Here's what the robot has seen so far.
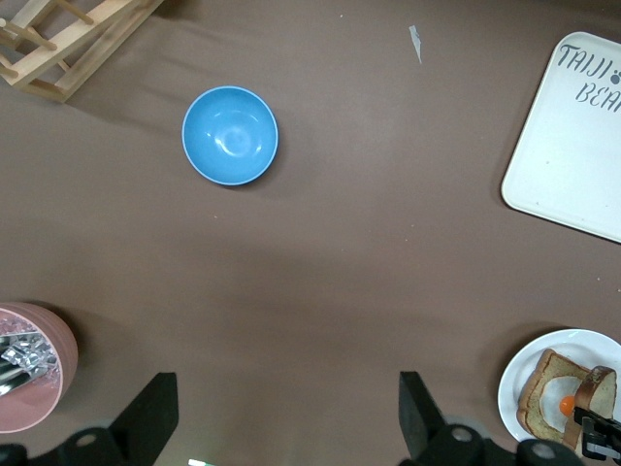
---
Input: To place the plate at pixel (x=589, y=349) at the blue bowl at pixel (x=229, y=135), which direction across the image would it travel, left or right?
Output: left
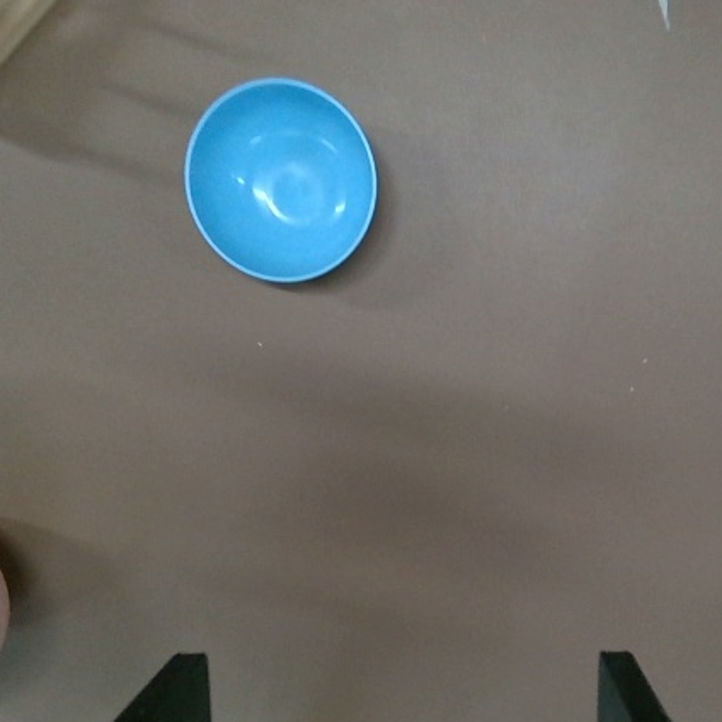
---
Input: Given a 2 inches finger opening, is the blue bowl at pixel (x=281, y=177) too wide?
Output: Yes.
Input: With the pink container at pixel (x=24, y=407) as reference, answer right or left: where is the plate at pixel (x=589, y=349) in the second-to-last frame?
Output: right
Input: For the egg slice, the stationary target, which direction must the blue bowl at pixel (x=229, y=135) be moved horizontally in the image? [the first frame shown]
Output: right
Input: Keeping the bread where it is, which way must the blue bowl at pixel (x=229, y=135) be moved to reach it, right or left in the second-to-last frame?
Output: right
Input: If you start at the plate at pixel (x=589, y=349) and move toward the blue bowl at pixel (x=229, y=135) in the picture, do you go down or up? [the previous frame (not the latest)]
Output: up
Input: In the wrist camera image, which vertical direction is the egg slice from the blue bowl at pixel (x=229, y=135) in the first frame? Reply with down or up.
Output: down
